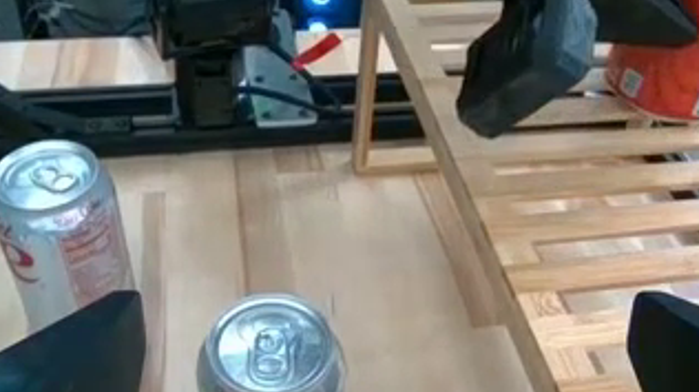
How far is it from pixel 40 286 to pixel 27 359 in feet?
1.103

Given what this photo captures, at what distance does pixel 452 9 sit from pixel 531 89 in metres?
0.213

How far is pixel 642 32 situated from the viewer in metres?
0.315

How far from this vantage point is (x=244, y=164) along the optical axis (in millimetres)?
582

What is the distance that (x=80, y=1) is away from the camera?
219.1 centimetres

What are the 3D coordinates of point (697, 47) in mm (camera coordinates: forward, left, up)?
(342, -164, 70)

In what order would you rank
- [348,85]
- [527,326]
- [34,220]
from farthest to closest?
[348,85], [34,220], [527,326]

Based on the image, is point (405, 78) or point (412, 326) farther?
point (412, 326)

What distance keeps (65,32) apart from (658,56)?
5.264 ft

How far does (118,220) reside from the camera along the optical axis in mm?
404

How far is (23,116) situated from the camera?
0.538m

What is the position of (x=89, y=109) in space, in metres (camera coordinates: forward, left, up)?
(0.599, 0.217, 0.072)

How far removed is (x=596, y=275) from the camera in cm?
28.6

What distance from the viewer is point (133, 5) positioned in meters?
2.184

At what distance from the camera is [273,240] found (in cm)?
52.2

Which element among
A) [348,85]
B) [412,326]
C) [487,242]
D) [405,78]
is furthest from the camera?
[348,85]

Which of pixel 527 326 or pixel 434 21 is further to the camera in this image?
pixel 434 21

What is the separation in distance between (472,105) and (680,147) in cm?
15.1

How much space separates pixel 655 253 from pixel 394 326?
20.8 cm

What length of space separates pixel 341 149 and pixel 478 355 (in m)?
0.222

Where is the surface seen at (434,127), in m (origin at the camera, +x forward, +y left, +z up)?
(0.361, -0.042, 0.034)

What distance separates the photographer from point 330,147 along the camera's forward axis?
607 millimetres

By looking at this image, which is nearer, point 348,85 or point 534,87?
point 534,87
